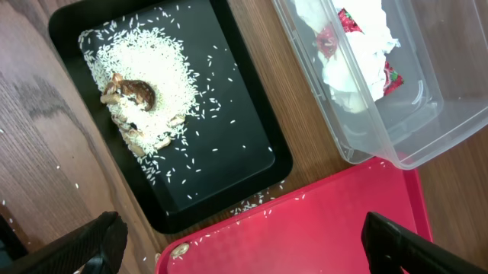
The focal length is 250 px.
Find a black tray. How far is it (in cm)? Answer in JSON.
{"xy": [241, 170], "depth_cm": 34.0}
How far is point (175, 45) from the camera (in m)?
0.309
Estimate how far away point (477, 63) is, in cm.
30.1
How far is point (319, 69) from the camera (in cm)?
33.6
